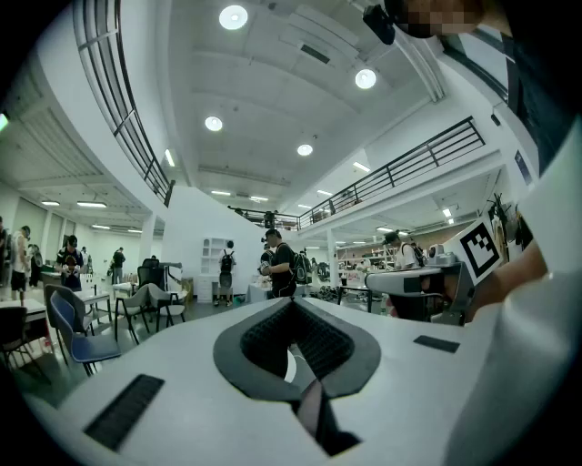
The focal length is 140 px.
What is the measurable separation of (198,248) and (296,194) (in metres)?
7.03

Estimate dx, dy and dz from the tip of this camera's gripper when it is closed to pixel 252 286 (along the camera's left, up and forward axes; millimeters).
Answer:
(710, -976, 2238)

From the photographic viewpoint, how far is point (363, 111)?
3665mm

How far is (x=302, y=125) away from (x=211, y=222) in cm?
494.4

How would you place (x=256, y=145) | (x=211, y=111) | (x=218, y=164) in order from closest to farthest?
(x=211, y=111) < (x=256, y=145) < (x=218, y=164)

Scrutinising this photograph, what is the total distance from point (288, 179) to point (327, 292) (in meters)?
6.46

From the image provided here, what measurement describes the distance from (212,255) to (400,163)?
6.58 meters

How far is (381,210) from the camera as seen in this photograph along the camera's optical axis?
3740 mm

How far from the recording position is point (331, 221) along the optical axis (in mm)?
5563

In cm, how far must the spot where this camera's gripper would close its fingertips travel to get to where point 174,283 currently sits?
388.0

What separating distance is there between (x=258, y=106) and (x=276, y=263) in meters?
5.12

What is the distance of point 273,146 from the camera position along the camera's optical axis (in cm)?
556.4

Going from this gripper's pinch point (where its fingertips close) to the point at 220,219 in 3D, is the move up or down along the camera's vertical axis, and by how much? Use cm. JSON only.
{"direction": "up", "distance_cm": 40.3}

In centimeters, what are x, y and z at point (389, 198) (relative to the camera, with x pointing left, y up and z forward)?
(-290.1, 90.9, 349.5)

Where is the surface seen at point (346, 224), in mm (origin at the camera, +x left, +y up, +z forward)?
(-2099, 206, 5035)

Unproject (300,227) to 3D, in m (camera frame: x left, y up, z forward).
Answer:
(-0.547, 0.153, 7.836)

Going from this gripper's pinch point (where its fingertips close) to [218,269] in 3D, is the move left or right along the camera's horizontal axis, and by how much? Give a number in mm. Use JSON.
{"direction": "left", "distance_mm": 2339}

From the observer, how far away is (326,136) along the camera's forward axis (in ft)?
16.45

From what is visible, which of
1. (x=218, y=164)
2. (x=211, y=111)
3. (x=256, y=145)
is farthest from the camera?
(x=218, y=164)

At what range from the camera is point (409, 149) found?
122.13 inches

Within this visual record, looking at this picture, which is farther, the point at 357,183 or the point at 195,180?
the point at 195,180

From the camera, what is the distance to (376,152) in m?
4.14

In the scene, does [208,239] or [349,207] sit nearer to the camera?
[208,239]

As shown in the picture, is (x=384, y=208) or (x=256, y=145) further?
(x=256, y=145)

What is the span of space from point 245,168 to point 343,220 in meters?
5.66

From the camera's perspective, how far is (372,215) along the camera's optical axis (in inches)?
159.68

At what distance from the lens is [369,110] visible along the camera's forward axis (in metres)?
3.55
